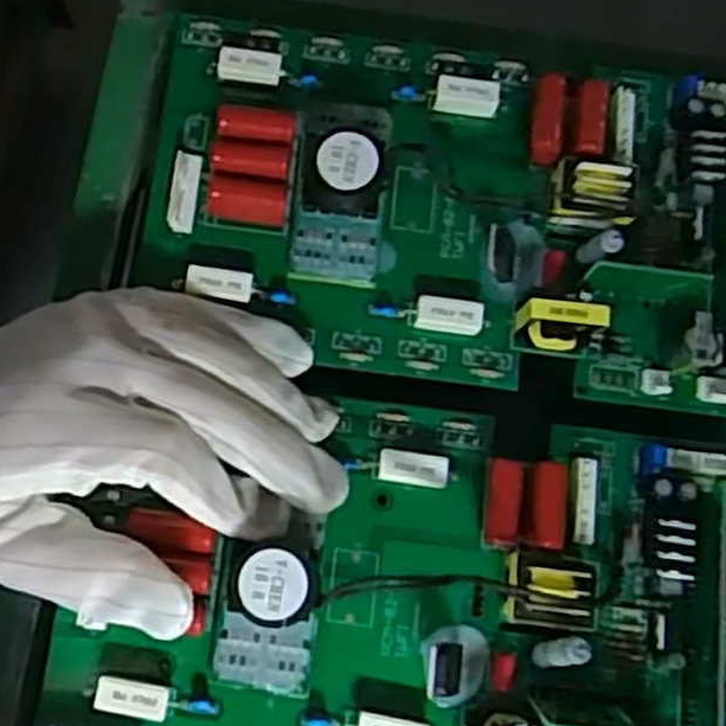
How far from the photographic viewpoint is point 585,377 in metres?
0.33

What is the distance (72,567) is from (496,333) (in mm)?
162

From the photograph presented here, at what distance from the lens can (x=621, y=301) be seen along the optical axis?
33.4cm

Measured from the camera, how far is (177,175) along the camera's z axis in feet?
1.05

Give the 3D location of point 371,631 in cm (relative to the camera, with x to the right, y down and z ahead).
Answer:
(0.2, 8.7, 30.7)

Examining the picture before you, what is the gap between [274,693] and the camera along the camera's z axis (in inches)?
11.77

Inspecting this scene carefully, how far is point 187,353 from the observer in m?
0.29

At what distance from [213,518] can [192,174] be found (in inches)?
4.78

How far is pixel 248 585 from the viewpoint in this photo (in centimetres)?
27.6

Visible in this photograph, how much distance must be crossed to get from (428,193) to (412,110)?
0.03 metres

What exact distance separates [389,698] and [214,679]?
0.182 ft

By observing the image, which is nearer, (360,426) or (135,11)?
(360,426)

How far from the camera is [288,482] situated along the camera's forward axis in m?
0.29

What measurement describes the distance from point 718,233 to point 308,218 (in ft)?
0.48

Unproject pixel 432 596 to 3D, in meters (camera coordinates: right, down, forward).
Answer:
(0.022, 0.076, 0.311)

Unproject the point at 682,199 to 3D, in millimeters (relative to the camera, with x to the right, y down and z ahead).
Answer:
(116, -60, 346)

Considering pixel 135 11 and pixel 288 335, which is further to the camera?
pixel 135 11

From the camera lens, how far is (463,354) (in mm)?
328

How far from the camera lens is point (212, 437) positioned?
0.28 metres

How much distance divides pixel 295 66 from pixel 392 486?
6.13 inches

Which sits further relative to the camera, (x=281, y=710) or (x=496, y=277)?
(x=496, y=277)
